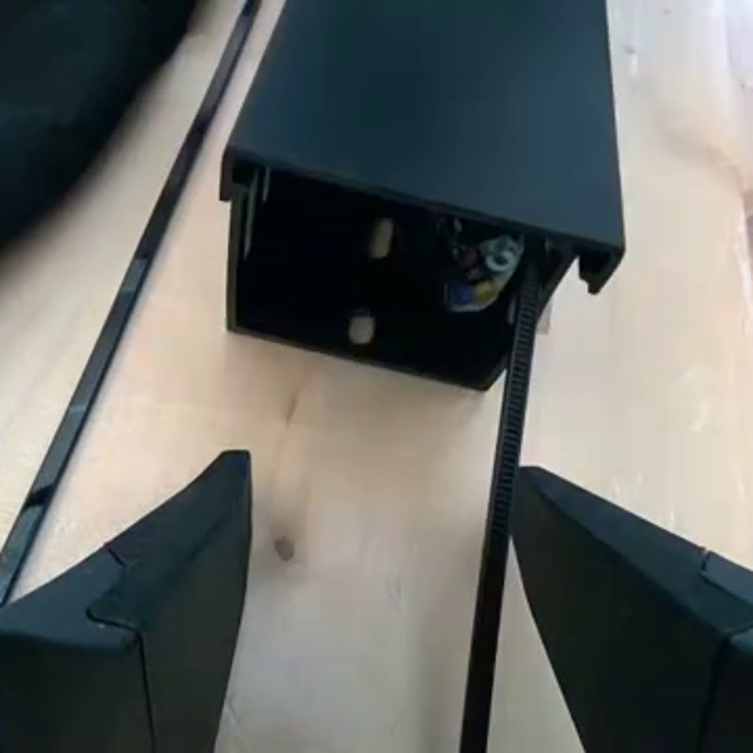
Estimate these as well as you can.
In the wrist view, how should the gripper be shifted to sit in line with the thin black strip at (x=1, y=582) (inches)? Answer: left 2.5 in; down 0.6 in
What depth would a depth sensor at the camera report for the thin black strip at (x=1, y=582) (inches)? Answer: 4.4 in
